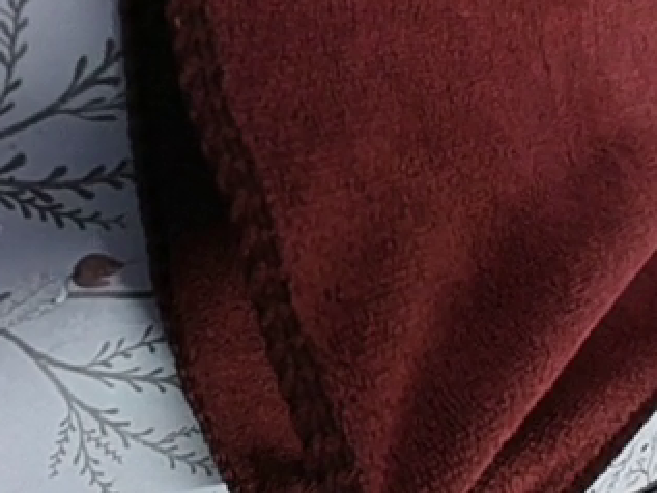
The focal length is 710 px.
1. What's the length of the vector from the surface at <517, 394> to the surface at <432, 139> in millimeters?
~52 mm
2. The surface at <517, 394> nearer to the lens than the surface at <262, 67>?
no
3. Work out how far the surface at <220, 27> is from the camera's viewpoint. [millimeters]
~103 mm
